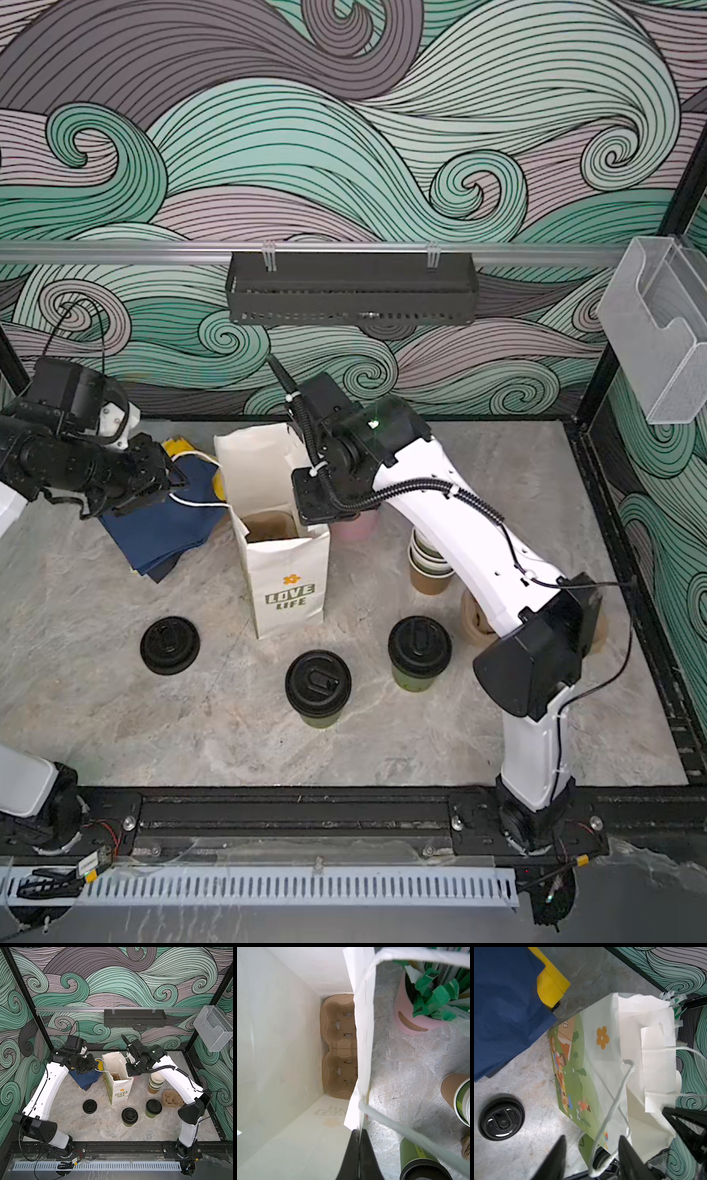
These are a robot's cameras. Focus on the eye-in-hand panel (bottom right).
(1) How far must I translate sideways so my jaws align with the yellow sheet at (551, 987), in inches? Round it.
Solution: left: 3 in
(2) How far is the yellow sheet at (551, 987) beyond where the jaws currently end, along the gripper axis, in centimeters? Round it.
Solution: about 27 cm
